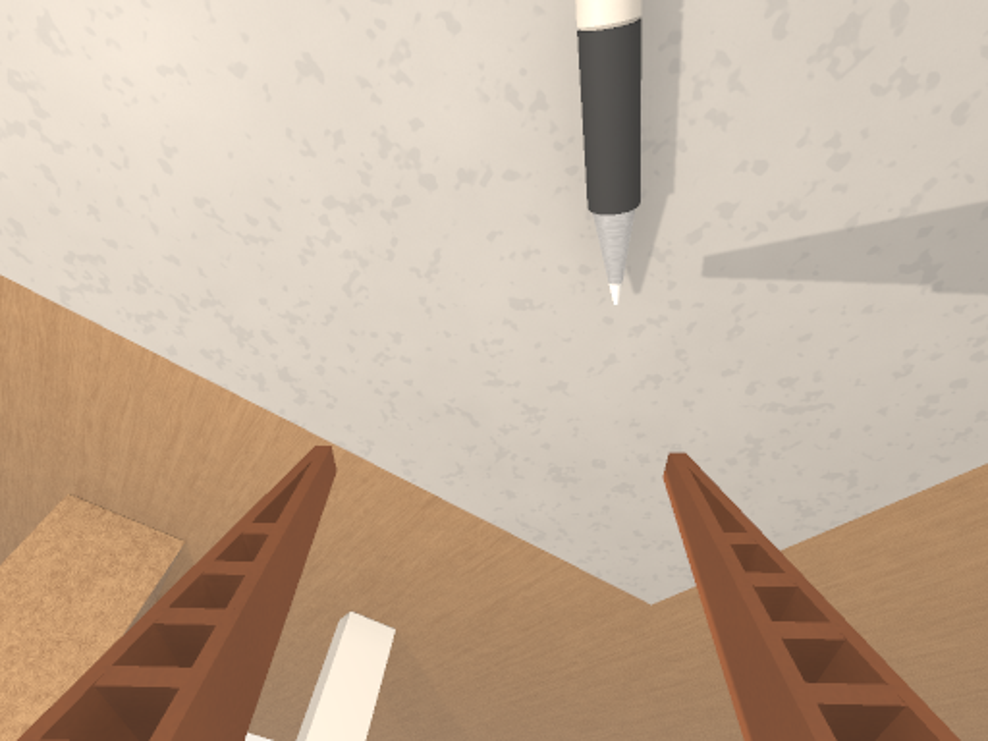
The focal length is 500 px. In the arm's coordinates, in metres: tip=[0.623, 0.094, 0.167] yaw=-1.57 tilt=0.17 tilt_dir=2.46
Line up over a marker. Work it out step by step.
Marker: at (610, 122)
Where the gripper would land: (530, 261)
Gap right in the image ≈ 0.022 m
Gap up in the image ≈ 0.053 m
Image right, in the arm's axes = (cos(yaw), sin(yaw)) = (cos(-1.57), sin(-1.57)) = (0.001, -1.000)
Image up, in the arm's axes = (-sin(yaw), cos(yaw)) = (1.000, 0.001)
Move = gap right × image right + gap up × image up = 0.022 × (0.001, -1.000) + 0.053 × (1.000, 0.001) = (0.053, -0.022) m
New position = tip + move = (0.623, 0.094) + (0.053, -0.022) = (0.676, 0.072) m
Length of the move = √(0.053² + (-0.022)²) = 0.057 m
Lined up already (within 0.02 m)? 0.057 ≥ 0.02, so no
